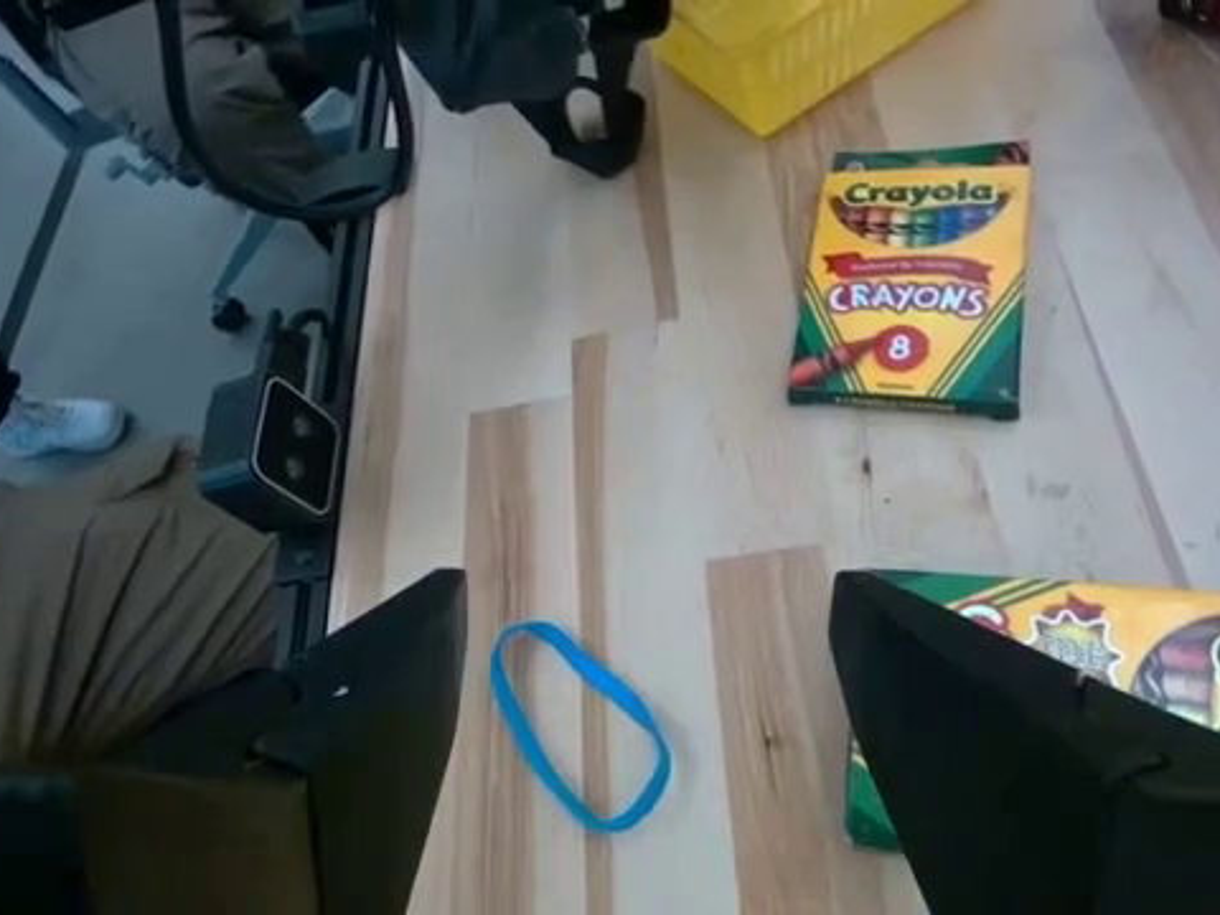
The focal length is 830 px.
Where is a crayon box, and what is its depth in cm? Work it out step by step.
Pixel: (913, 270)
Edges: (807, 269), (1023, 281)
Span in the image = √((1023 - 807)² + (281 - 269)²) = 216 px
True span ≈ 7.0 cm
Depth = focal length × true span / span in the image = 830 × 7.0 / 216 = 26.9 cm
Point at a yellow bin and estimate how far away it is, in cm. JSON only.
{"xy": [766, 52], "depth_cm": 31.5}
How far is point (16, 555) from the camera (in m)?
0.597
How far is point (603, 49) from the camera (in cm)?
29.3
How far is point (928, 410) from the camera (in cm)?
27.1
